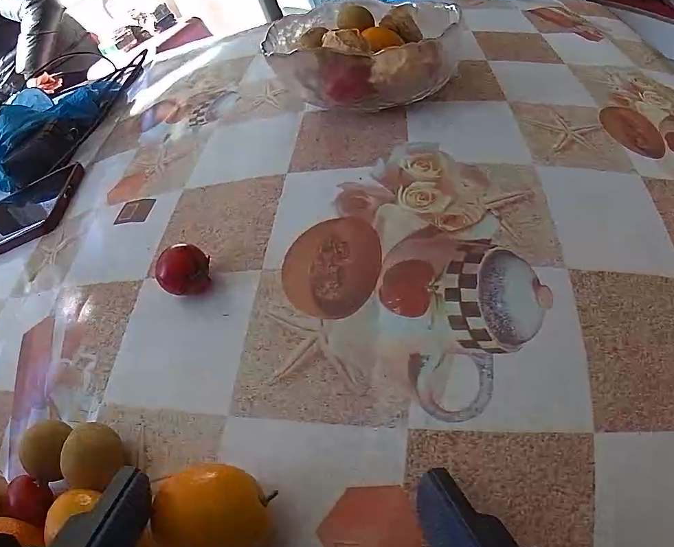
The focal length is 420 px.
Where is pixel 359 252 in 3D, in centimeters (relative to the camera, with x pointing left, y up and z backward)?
(-0.9, 0.9, -17.5)

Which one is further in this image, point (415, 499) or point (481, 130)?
point (481, 130)

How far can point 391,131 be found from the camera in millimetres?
226

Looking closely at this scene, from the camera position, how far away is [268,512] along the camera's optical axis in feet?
0.380

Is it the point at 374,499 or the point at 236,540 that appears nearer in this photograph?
the point at 236,540

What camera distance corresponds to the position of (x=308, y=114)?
25.5cm

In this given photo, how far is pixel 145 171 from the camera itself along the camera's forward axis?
10.16 inches

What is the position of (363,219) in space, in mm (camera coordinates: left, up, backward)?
(-12, 24, -187)

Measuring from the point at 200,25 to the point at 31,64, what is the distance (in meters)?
0.491

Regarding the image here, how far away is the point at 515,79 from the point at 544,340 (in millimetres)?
196

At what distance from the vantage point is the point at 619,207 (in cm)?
16.6

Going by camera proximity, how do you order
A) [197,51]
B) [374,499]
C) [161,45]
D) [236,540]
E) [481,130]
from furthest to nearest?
1. [161,45]
2. [197,51]
3. [481,130]
4. [374,499]
5. [236,540]

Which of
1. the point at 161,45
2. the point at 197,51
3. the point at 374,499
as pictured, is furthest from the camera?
the point at 161,45

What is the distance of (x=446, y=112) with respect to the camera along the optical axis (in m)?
0.230

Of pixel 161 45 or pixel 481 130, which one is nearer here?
pixel 481 130

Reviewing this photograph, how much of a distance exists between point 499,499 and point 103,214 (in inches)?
10.27

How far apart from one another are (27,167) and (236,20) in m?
1.141

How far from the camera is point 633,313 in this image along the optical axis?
13.4cm

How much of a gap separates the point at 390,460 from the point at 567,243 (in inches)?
4.49

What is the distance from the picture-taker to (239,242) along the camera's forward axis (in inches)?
7.61

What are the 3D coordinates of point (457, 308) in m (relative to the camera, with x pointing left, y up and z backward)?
(-0.044, -0.011, -0.150)

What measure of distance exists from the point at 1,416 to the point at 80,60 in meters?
1.353

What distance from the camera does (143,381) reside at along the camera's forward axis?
156mm
